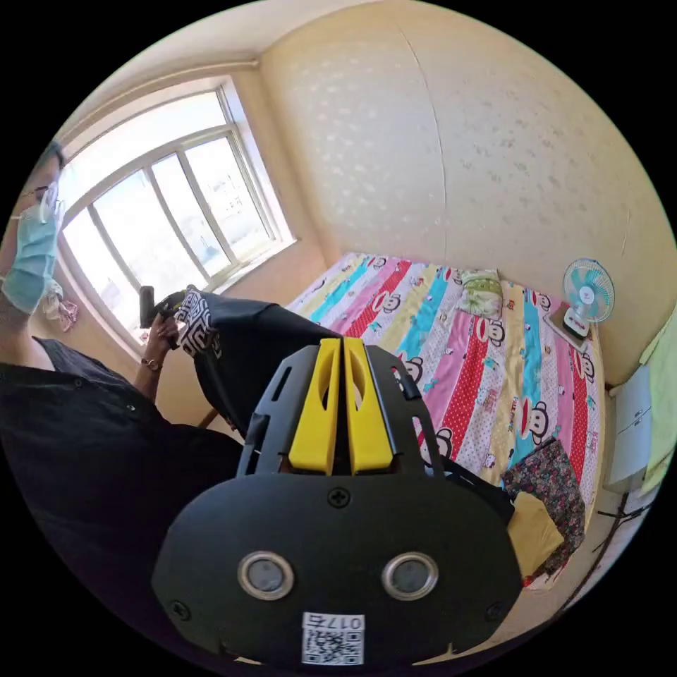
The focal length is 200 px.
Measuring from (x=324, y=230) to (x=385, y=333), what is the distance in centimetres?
147.0

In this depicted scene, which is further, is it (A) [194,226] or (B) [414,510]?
(A) [194,226]

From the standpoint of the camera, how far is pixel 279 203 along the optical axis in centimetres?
158.5

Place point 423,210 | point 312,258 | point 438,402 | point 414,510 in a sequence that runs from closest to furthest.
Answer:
point 414,510 → point 438,402 → point 423,210 → point 312,258

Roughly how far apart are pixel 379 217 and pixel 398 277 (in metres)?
0.564

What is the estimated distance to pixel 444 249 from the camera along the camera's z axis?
129.4 cm

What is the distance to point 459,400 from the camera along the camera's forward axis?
74.4 cm

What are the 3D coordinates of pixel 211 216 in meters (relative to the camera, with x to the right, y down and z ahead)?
(-1.141, -1.139, 1.328)

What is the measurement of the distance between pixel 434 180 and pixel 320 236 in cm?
135.5

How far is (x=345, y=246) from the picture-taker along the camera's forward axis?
1.908 m

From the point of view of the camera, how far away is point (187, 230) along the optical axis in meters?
1.239

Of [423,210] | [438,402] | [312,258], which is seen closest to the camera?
[438,402]

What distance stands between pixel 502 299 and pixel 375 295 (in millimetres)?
870

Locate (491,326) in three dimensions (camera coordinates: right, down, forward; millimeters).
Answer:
(869, -101, 929)

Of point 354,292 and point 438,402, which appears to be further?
point 354,292

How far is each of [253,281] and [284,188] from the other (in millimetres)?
990

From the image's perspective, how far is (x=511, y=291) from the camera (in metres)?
1.031

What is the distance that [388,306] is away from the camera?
1249 mm

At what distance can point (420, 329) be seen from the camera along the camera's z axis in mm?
1057

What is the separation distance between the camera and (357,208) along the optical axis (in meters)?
1.497

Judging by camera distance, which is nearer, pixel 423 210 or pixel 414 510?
pixel 414 510

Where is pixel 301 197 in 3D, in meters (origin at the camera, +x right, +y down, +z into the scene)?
(-0.392, -1.521, 1.715)

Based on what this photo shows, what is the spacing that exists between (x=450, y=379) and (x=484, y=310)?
0.528 metres
